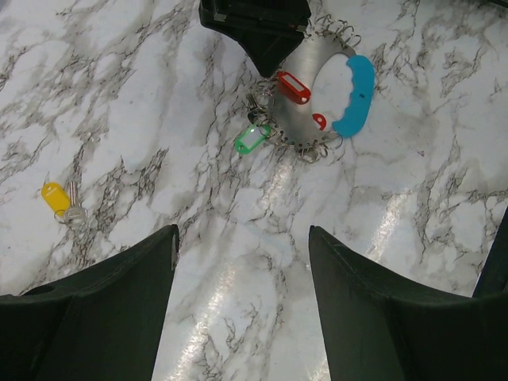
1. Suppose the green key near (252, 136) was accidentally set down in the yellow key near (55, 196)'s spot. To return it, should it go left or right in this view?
right
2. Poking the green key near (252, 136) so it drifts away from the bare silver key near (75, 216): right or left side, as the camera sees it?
left
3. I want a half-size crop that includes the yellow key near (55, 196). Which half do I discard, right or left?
right
